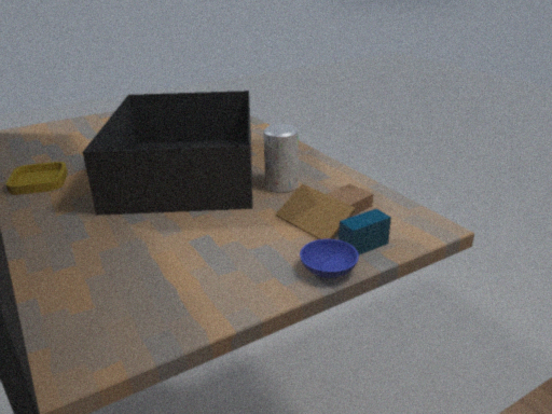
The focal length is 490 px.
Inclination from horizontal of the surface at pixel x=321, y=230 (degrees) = 31
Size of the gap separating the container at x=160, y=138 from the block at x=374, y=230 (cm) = 19.8
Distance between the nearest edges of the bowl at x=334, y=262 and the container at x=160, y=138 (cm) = 18.6
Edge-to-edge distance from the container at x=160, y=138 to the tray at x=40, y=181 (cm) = 10.4
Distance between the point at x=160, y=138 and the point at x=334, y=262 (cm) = 65.4
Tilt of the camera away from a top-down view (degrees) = 62
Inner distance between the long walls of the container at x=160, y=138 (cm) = 28.2
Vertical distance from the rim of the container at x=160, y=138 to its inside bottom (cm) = 12.2
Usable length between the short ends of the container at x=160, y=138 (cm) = 36.3
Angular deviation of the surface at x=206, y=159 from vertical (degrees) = 0
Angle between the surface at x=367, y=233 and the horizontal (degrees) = 90
